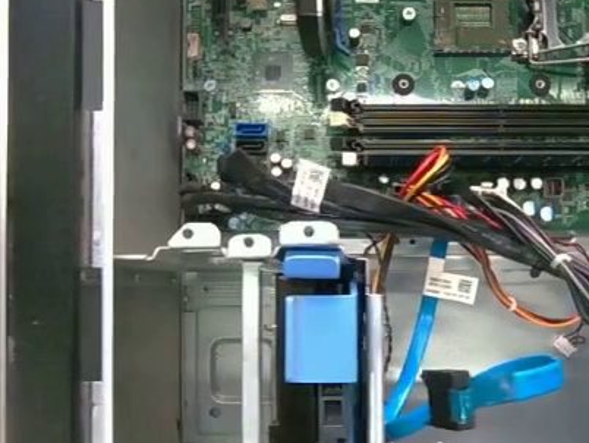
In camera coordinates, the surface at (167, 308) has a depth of 30.5 centimetres.
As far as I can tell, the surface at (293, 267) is 17.1 centimetres from the camera.
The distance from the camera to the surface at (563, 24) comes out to 31.5 centimetres.
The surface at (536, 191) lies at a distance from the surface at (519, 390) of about 14.6 centimetres.
